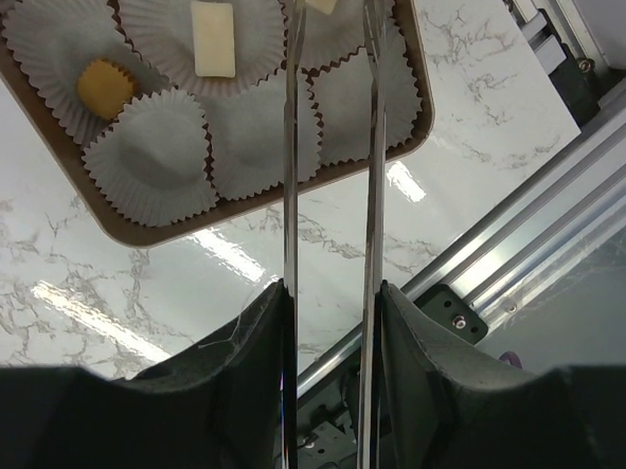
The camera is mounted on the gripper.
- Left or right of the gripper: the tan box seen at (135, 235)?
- left
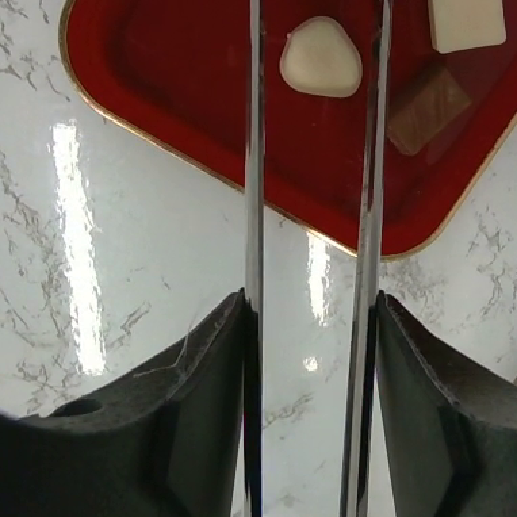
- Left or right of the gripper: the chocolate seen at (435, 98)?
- right
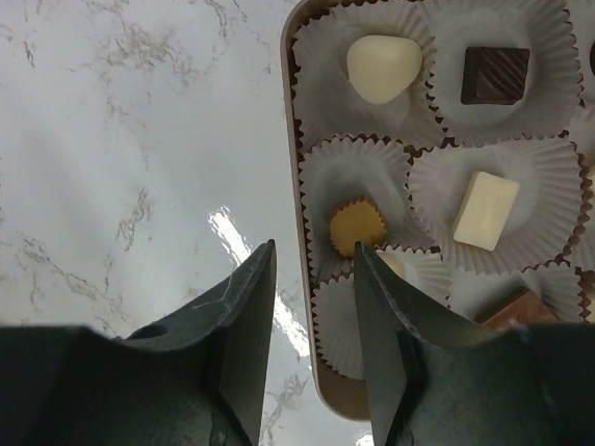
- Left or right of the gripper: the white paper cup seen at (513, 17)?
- right
